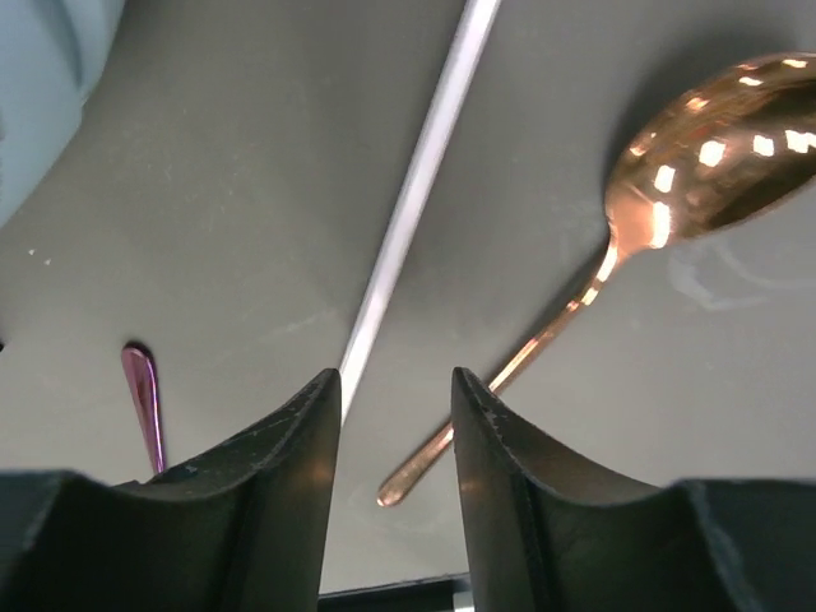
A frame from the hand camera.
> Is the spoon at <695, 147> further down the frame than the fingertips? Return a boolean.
false
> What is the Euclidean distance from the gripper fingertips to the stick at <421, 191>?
about 2.2 inches
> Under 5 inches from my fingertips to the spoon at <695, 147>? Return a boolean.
true
